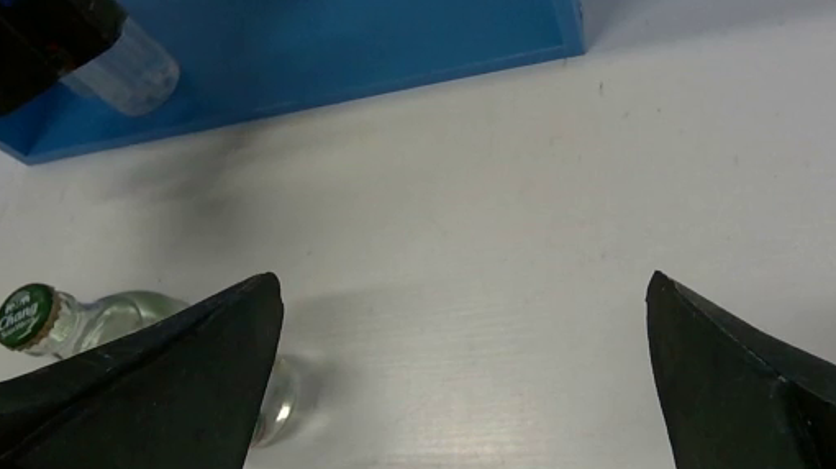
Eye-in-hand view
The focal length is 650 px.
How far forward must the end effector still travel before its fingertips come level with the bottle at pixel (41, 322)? 46 mm
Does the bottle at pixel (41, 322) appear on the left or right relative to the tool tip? Left
